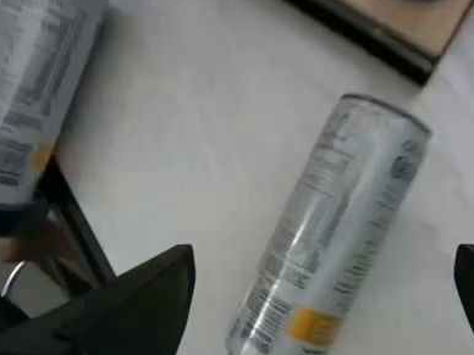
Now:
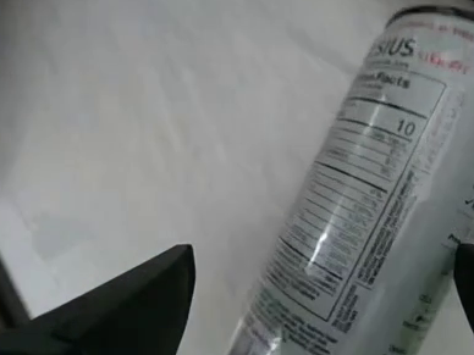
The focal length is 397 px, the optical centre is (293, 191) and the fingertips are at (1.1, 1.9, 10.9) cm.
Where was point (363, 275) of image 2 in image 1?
[322, 242]
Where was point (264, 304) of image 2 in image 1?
[270, 262]
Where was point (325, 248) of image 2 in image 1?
[303, 229]
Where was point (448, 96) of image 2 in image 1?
[366, 146]
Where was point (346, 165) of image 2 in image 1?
[314, 183]
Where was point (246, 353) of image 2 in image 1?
[260, 289]
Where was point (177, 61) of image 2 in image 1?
[213, 113]
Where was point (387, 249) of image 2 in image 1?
[335, 228]
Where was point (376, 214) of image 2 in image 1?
[329, 209]
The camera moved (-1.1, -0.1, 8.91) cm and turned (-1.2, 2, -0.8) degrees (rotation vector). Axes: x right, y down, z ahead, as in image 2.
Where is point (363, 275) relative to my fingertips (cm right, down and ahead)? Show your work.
Match in image 1: (322, 242)
Lens distortion: small
With the camera's turn undone = (322, 242) rotated by (1.2, -2, 0.8) degrees = (307, 234)
Disparity in x = 307 − 363 = -56 px
Pixels from centre = 307 − 293 = 14 px
Depth = (focal length × move right − pixels from centre × move ahead) ÷ disparity = (397 × (-1.1) − 14 × 8.91) ÷ (-56) = (-436.7 − 124.74) ÷ (-56) = -561.44 ÷ (-56) = 10.0 cm
Right of the camera = (x − centre x) × depth ÷ focal length = (363 − 293) × 10.0 ÷ 397 = 1.8 cm
Down from the camera = (y − centre y) × depth ÷ focal length = (275 − 191) × 10.0 ÷ 397 = 2.1 cm
From the fingertips = (right, down, depth) − fingertips = (1.8, 2.1, 10.0) − (1.1, 1.9, 10.9) = (0.7, 0.2, -0.9) cm
If I closed now, would that point be between the fingertips? yes
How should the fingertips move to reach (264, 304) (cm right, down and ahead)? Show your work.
Match in image 1: (270, 262)
Lens distortion: small
With the camera's turn undone = (270, 262) rotated by (1.2, -2, 0.8) degrees = (255, 253)
Disparity in y = 253 − 304 = -51 px
Pixels from centre = 253 − 191 = 62 px
Depth = (focal length × move down − pixels from centre × move ahead) ÷ disparity = (397 × (-0.1) − 62 × 8.91) ÷ (-51) = (-39.7 − 552.42) ÷ (-51) = -592.12 ÷ (-51) = 11.6 cm
Right of the camera = (x − centre x) × depth ÷ focal length = (264 − 293) × 11.6 ÷ 397 = -0.8 cm
Down from the camera = (y − centre y) × depth ÷ focal length = (304 − 191) × 11.6 ÷ 397 = 3.3 cm
From the fingertips = (right, down, depth) − fingertips = (-0.8, 3.3, 11.6) − (1.1, 1.9, 10.9) = (-1.9, 1.4, 0.7) cm
If I closed now, would that point be between the fingertips? maybe
